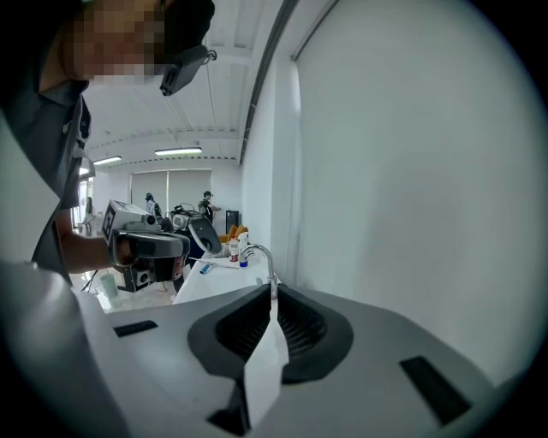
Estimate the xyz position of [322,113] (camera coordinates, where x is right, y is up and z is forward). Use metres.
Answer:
(0.244, 0.528, 0.525)

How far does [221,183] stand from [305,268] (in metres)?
4.076

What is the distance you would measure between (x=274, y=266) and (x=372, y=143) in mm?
848

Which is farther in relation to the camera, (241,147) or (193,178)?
(193,178)

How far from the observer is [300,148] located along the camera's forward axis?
76.3cm

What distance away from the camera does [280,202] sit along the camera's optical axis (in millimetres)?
814

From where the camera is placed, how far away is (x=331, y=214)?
0.527m

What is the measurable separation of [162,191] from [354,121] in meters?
5.201

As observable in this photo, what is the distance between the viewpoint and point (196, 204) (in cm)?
394.4

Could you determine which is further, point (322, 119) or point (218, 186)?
point (218, 186)

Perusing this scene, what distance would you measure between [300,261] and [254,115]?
6.629 ft

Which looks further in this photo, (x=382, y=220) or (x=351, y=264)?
(x=351, y=264)

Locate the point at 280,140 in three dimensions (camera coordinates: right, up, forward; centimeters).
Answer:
(4.2, 49.9, 76.2)

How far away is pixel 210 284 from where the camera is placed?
64.9 cm

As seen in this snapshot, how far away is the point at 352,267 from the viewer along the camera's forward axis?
16.24 inches

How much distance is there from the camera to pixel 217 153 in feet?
11.636

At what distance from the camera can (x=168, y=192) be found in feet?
11.853

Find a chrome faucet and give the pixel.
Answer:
(271, 268)
